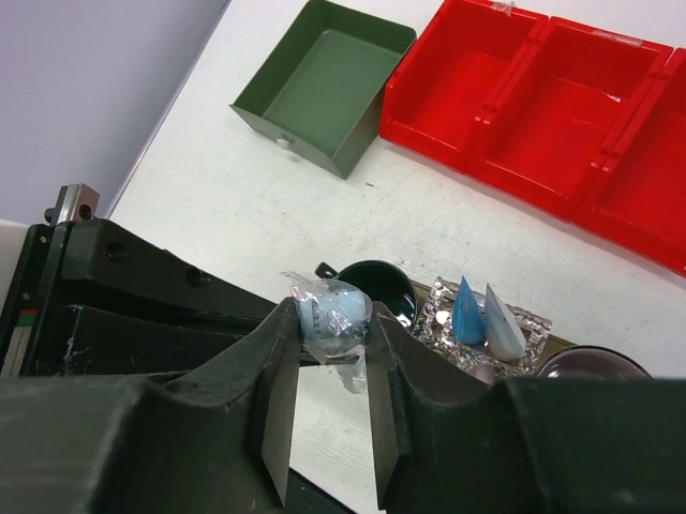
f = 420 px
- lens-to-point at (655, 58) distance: 39.6 centimetres
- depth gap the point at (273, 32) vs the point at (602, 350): 36.1 centimetres
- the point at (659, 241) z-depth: 38.3 centimetres
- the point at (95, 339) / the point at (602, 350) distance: 33.2 centimetres
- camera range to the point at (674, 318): 39.7 centimetres
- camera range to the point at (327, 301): 13.3 centimetres
